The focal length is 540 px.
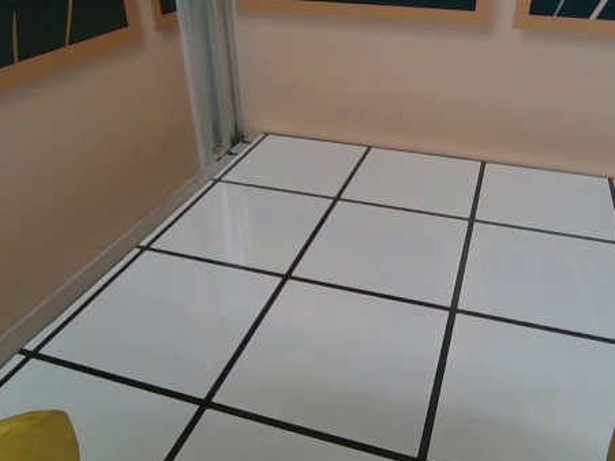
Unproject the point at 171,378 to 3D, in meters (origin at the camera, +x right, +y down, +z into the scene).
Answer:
(-0.066, 0.071, 0.262)

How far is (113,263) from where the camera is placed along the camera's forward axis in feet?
1.15

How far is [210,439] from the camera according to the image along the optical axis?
0.758 feet

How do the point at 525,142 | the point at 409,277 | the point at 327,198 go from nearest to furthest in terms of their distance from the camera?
the point at 409,277 → the point at 327,198 → the point at 525,142

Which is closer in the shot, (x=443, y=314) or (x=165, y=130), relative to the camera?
(x=443, y=314)

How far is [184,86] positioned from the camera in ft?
1.68

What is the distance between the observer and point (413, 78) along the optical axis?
0.48 meters

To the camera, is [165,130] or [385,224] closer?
[385,224]

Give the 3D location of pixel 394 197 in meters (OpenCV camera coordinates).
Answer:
(0.066, -0.025, 0.406)

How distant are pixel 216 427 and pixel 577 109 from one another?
0.39 meters

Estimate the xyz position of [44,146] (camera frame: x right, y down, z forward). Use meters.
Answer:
(-0.173, -0.055, 0.363)

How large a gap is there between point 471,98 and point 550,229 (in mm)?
161

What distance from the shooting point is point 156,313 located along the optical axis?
0.30 metres

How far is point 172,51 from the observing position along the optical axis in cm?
48.5

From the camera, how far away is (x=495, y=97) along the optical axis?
463 millimetres

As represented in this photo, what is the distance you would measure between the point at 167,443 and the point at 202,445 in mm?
15

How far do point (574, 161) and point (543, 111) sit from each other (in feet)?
0.17

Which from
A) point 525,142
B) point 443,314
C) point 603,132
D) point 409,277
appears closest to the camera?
point 443,314

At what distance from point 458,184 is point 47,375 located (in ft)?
1.01

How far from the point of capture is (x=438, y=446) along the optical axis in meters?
0.22

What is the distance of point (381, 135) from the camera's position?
52.0 cm

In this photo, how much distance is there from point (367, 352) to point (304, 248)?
102 mm

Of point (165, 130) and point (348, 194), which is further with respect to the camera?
point (165, 130)
